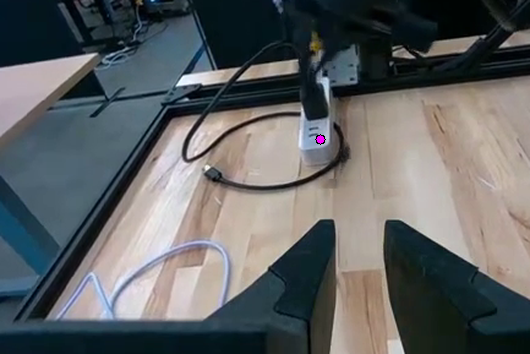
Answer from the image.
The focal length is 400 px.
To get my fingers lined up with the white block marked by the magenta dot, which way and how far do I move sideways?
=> 1.7 cm to the left.
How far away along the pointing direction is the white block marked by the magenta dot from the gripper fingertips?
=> 39.0 cm.
